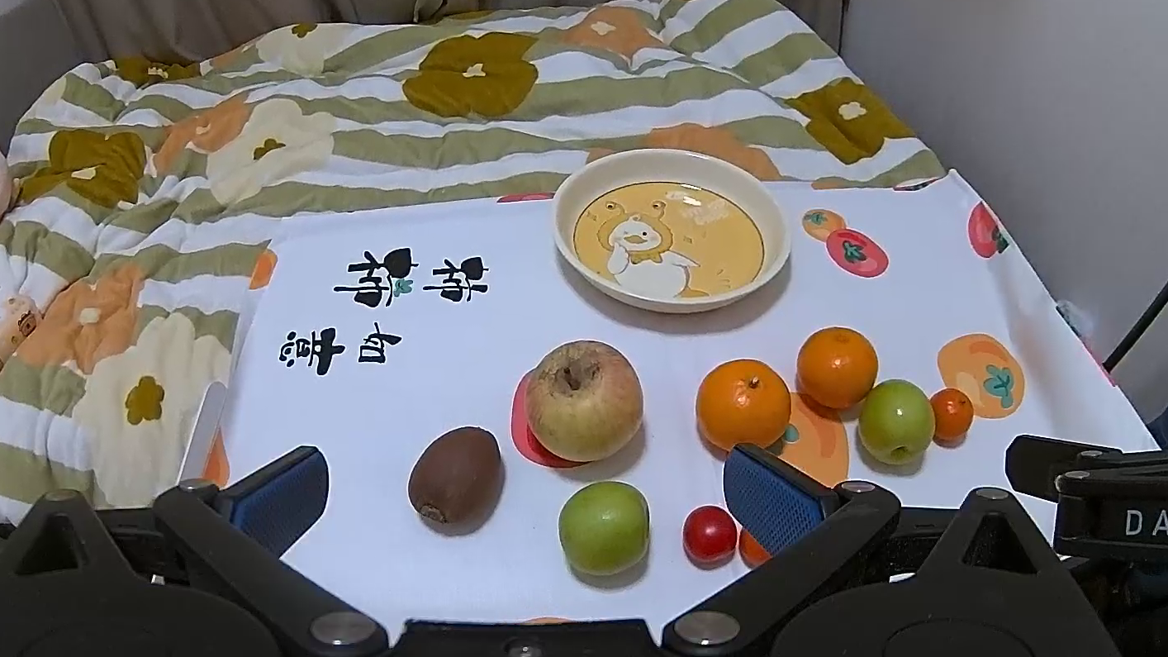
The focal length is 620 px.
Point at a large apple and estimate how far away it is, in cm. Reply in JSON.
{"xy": [586, 401], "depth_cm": 34.6}
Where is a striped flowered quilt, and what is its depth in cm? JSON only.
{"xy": [369, 102], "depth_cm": 107.5}
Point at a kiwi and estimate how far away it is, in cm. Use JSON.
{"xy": [453, 479], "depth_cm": 34.5}
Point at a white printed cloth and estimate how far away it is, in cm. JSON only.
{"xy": [452, 366], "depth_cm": 44.5}
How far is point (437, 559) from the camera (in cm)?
34.4
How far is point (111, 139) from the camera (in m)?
1.030
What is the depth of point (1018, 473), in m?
0.144
